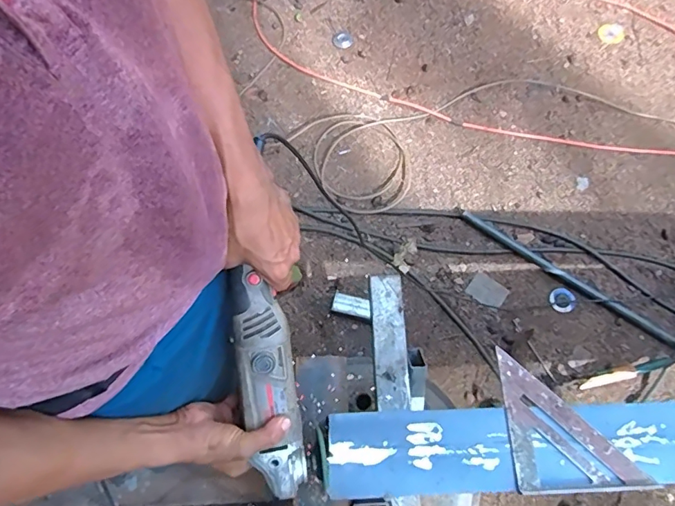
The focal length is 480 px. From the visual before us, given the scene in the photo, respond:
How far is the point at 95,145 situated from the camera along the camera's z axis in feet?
0.804

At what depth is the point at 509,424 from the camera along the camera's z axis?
606 mm

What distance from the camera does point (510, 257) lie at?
1441mm

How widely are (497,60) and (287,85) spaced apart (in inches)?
30.52

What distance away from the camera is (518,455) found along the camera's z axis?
59.1 centimetres

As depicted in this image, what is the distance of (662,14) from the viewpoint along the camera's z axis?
1831 mm

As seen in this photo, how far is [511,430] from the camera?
60.3 centimetres

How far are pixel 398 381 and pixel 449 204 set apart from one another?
2.716ft

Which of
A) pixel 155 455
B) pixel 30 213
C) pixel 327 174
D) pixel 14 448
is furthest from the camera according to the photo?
pixel 327 174

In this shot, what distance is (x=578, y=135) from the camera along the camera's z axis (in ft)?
5.355

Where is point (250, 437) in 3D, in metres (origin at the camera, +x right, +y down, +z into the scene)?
(-0.093, 0.200, 0.523)

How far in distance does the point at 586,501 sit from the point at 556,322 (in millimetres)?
467

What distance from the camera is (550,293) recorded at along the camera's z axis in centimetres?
140.3

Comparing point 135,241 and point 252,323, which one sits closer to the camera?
point 135,241

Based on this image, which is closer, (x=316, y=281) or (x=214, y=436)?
(x=214, y=436)

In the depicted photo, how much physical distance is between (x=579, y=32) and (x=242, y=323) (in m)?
1.852

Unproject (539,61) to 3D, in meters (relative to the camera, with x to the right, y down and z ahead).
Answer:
(0.743, -0.704, 1.741)

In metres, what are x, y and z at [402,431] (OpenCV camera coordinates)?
(0.082, 0.224, 0.599)

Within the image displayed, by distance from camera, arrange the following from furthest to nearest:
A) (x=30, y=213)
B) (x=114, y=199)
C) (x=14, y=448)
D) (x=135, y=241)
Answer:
(x=14, y=448) → (x=135, y=241) → (x=114, y=199) → (x=30, y=213)

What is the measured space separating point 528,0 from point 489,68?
38.3 centimetres

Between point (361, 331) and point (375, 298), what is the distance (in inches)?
19.27

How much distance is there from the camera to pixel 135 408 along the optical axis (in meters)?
0.473

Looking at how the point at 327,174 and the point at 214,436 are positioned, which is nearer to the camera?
the point at 214,436
